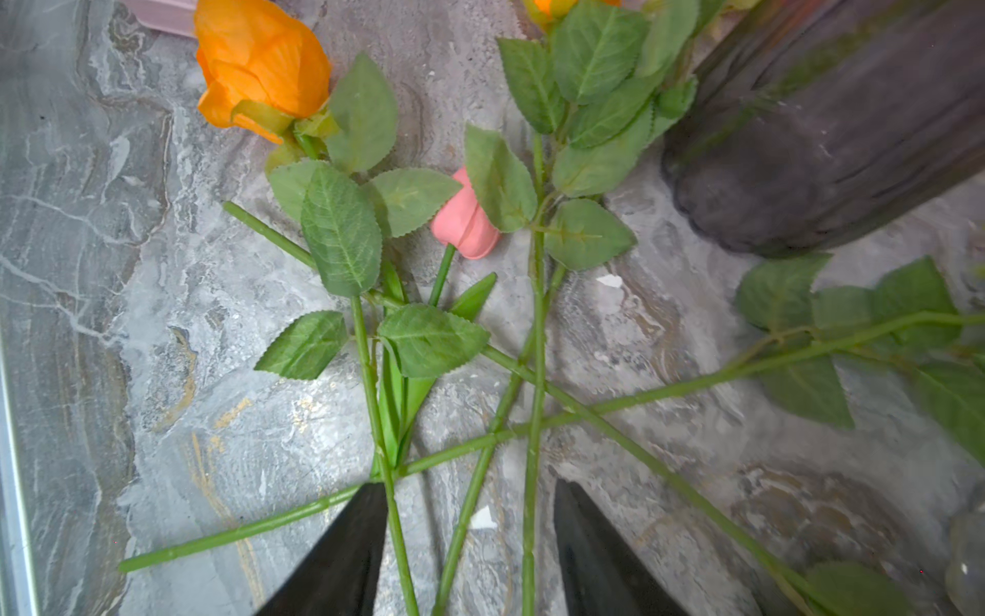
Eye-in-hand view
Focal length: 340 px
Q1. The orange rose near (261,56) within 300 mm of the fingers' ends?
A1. yes

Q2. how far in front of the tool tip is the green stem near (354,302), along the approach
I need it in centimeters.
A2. 8.7 cm

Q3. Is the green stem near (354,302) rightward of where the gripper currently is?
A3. no

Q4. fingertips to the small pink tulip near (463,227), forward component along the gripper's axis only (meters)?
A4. 0.098 m

